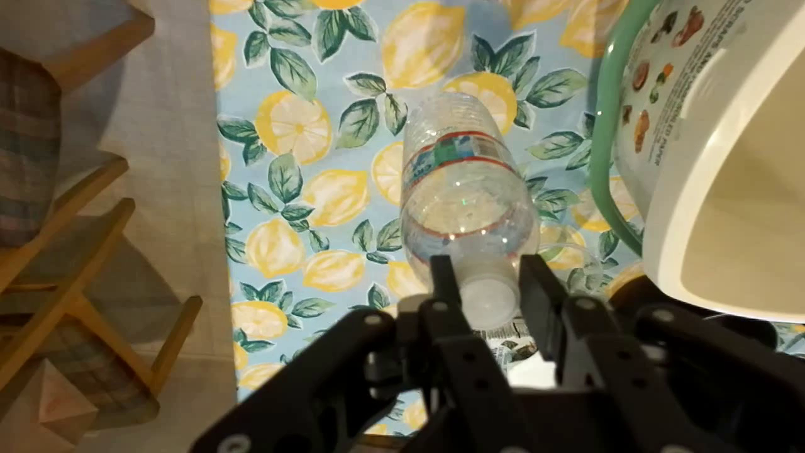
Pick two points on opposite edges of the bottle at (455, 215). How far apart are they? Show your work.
Real span ≈ 5.8 cm
Edges: (403, 237), (526, 186)
Apparent span = √((526 - 403)² + (237 - 186)²) = 133 px
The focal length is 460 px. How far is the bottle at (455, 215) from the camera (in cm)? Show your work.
Depth = focal length · real span / apparent span = 460 · 5.8 / 133 = 20.1 cm
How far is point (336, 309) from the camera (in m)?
0.61
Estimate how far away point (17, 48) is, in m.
1.17
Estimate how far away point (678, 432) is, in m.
0.07
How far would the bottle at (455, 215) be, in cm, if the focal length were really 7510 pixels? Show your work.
Depth = focal length · real span / apparent span = 7510 · 5.8 / 133 = 327.5 cm
